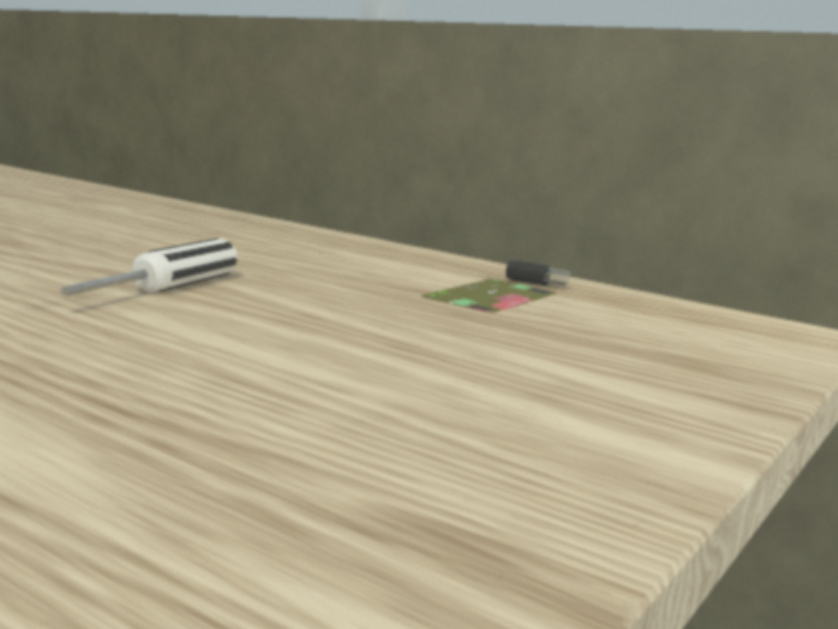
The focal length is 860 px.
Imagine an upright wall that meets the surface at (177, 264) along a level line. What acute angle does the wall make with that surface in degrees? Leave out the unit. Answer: 22
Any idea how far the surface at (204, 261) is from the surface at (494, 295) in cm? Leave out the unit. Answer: 18.1
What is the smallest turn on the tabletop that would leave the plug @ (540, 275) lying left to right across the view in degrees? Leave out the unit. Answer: 28
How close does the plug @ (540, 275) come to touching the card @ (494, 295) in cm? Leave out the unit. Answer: 0.6
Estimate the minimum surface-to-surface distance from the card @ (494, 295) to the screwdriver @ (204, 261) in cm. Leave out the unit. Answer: 12.0
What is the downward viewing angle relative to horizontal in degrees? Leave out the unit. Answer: 14
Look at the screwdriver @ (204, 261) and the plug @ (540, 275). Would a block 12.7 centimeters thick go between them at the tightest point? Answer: Yes
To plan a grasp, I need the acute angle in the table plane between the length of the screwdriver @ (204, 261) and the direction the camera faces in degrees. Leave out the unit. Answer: 23
